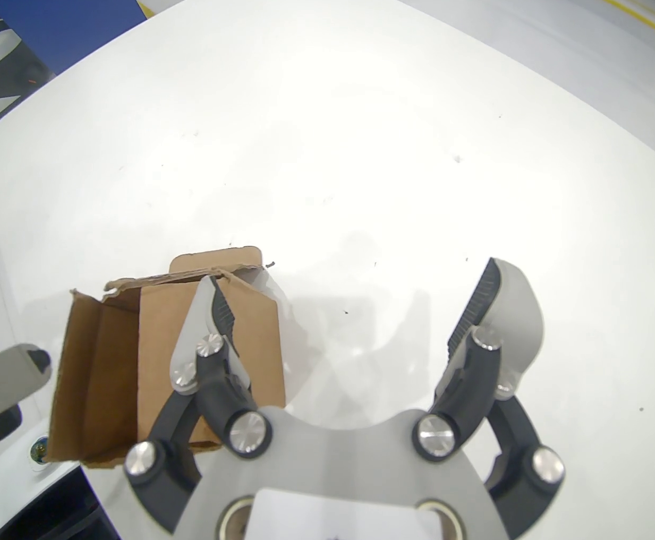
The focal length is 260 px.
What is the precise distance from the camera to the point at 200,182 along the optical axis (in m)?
0.256

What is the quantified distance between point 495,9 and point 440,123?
2.091 m

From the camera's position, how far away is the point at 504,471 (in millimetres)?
65

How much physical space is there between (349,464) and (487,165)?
284 mm

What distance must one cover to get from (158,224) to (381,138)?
240 millimetres

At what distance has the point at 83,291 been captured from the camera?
22.9 centimetres

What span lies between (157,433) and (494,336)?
102 mm

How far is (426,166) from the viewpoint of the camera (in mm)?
244

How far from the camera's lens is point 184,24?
0.355 metres

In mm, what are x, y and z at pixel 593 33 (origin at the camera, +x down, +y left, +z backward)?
(-1472, -1649, -1271)

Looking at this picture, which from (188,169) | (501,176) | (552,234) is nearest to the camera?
(552,234)

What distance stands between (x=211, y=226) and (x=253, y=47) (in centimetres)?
27.1

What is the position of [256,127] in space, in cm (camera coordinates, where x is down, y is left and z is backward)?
(-15.8, 7.5, -27.5)

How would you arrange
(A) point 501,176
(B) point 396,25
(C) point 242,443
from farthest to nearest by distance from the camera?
(B) point 396,25 → (A) point 501,176 → (C) point 242,443

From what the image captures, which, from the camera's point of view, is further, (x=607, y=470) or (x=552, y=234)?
(x=552, y=234)

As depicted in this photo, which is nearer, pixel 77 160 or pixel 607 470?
pixel 607 470

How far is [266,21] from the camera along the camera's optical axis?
1.122 feet

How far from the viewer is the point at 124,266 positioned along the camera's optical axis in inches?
9.19

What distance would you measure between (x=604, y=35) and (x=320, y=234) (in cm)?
247.4

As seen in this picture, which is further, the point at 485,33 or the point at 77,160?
the point at 485,33

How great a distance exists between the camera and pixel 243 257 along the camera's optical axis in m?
0.223

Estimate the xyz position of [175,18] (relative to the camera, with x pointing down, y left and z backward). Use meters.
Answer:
(-0.395, 0.240, -0.363)

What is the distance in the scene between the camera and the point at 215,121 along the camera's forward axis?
0.283 metres
